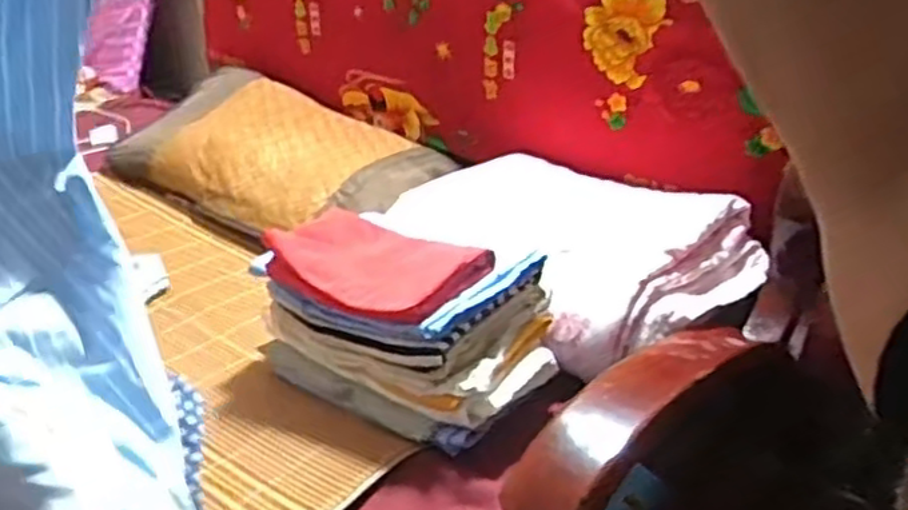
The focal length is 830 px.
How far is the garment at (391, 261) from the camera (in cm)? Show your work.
Opposite edges: (263, 232), (467, 289)
Actual size: about 23.4 cm
Apparent size = sqrt((467 - 263)^2 + (289 - 232)^2) = 212 px
Depth = focal length * actual size / apparent size = 830 * 23.4 / 212 = 91.6 cm
